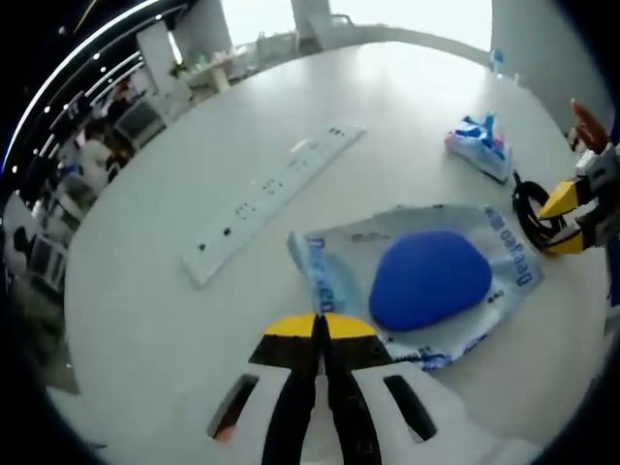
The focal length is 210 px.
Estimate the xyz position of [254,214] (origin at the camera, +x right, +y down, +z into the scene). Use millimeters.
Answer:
(-67, -13, 209)

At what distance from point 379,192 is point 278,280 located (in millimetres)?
130

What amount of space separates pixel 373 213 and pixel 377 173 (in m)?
0.056

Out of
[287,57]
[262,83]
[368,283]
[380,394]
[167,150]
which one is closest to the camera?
[380,394]

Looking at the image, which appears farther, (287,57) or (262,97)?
(287,57)

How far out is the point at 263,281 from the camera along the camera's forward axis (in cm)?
16.7

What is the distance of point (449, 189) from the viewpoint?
194mm

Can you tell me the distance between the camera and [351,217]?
19.1 centimetres

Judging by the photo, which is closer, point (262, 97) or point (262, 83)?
point (262, 97)

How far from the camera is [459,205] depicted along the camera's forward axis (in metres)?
0.158

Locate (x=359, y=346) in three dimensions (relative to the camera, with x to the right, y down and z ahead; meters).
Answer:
(0.018, 0.051, 0.077)

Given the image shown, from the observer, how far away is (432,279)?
0.410ft

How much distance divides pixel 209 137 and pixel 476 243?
455mm

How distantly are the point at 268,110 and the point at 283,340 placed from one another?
405mm

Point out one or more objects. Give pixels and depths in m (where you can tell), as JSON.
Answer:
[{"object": "white table", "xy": [136, 290]}, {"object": "clear plastic bag", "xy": [484, 242]}, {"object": "long white power strip", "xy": [271, 200], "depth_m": 0.216}]

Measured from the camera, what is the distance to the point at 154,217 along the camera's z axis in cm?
23.9

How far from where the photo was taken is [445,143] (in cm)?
23.7

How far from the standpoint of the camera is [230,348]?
136mm
